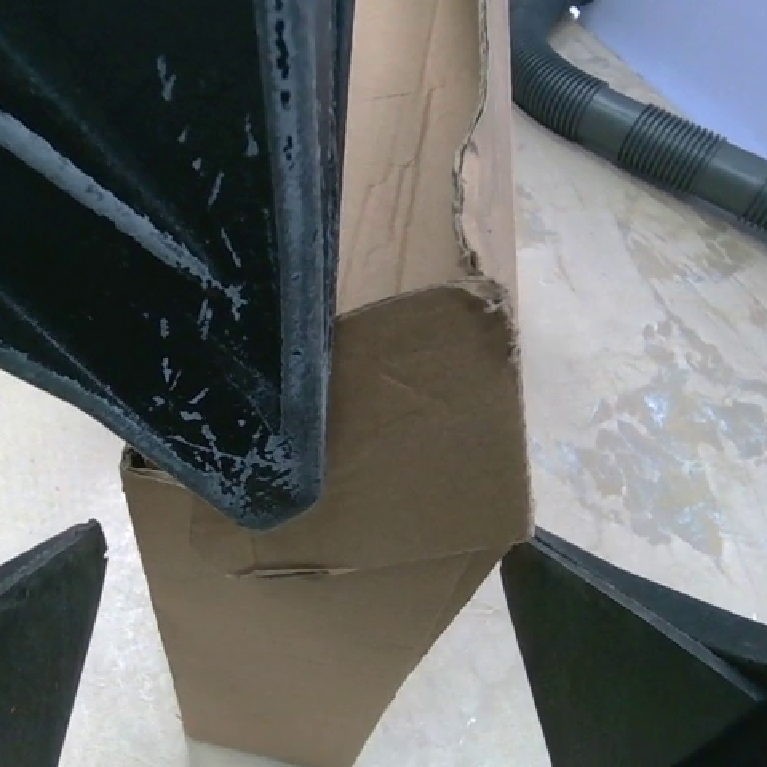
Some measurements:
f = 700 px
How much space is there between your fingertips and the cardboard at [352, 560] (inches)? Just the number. 1.7
